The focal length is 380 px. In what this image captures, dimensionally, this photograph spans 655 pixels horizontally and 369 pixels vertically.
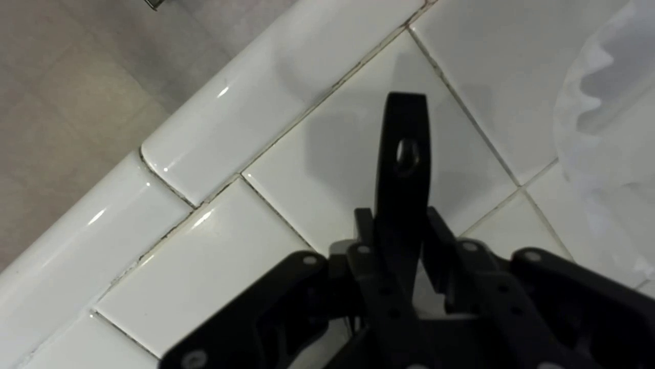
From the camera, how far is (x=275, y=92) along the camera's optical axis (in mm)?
182

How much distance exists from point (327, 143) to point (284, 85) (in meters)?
0.04

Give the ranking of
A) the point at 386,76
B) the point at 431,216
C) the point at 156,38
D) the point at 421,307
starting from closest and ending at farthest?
the point at 431,216 < the point at 386,76 < the point at 421,307 < the point at 156,38

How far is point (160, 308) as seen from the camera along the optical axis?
208 millimetres

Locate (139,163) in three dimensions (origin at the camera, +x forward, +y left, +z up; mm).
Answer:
(186, 94, 12)

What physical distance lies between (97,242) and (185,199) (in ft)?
0.16

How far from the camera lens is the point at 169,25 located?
100.3 centimetres

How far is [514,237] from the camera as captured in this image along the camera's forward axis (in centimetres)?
22.0

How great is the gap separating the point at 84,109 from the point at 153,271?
106.2cm

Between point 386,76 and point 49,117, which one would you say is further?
point 49,117

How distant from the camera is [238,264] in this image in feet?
0.68

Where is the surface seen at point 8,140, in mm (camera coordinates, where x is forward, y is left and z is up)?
(1050, 898, 132)

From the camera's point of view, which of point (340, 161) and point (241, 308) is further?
point (340, 161)

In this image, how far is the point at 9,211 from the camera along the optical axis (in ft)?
3.63

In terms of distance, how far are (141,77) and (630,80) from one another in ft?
3.62

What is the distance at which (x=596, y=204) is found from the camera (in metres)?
0.22

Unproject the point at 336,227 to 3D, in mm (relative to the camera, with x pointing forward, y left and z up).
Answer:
(206, -3, -22)

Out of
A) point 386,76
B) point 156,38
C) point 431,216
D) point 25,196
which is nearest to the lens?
point 431,216

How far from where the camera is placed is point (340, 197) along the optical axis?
201 mm

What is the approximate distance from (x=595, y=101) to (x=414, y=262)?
0.14 metres

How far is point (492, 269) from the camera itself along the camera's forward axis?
113mm
